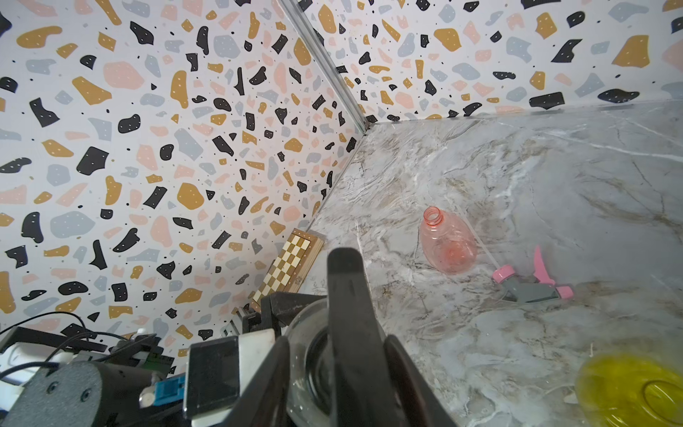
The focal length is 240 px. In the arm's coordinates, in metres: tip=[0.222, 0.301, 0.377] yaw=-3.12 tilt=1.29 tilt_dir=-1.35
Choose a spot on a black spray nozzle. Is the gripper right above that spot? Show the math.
Black spray nozzle: at (348, 295)
Going straight down, the gripper lands at: (497, 424)
Offset right in the picture ≈ 0.015 m, after correcting for the viewing angle (in raw pixels, the point is left of the landing spot)
Offset up in the picture ≈ 0.010 m
Picture right, in the arm's axes = (cos(yaw), sin(yaw)) = (cos(-3.12), sin(-3.12)) = (-1.000, -0.022)
Picture up, in the arm's axes = (-sin(yaw), cos(yaw)) = (0.022, -1.000)
Move = offset right · picture right + offset up · picture up = 0.015 · (-1.000, -0.022) + 0.010 · (0.022, -1.000) = (-0.015, -0.010) m
New position = tip + move = (0.222, 0.301) + (-0.015, -0.010) = (0.207, 0.291) m
Length of the move = √((-0.015)² + (-0.010)²) = 0.018 m
Lined up (within 0.02 m)? 0.018 < 0.02, so yes
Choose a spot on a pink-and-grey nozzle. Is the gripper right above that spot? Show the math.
Pink-and-grey nozzle: at (532, 287)
Going straight down, the gripper lands at: (497, 424)
Offset right in the picture ≈ 0.107 m
Offset up in the picture ≈ 0.139 m
Picture right, in the arm's axes = (cos(yaw), sin(yaw)) = (cos(-3.12), sin(-3.12)) = (-1.000, -0.022)
Picture up, in the arm's axes = (-sin(yaw), cos(yaw)) = (0.022, -1.000)
Move = offset right · picture right + offset up · picture up = 0.107 · (-1.000, -0.022) + 0.139 · (0.022, -1.000) = (-0.104, -0.141) m
New position = tip + move = (0.222, 0.301) + (-0.104, -0.141) = (0.118, 0.160) m
Length of the move = √((-0.104)² + (-0.141)²) = 0.175 m
Lined up (within 0.02 m)? 0.175 ≥ 0.02, so no
